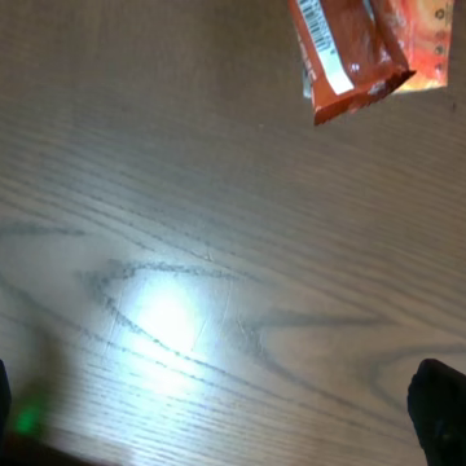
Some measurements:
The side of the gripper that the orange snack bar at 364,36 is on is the right.
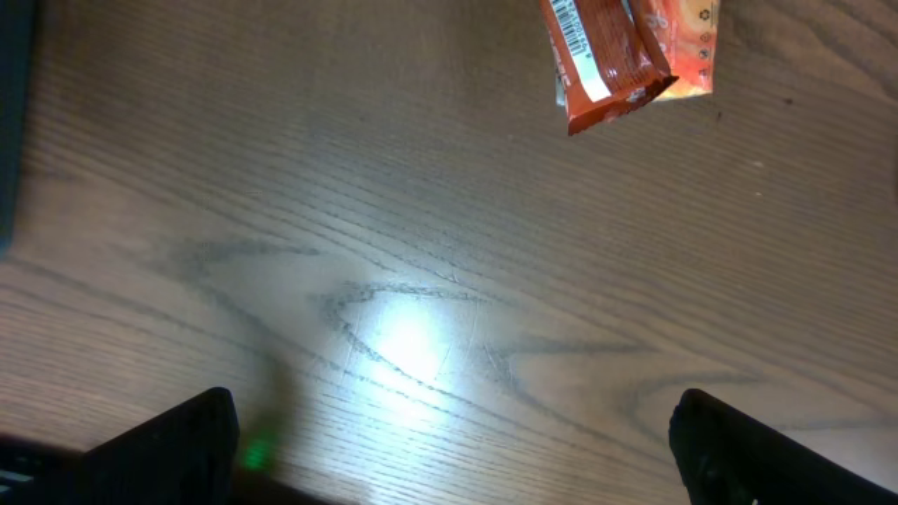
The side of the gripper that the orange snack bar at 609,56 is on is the right.
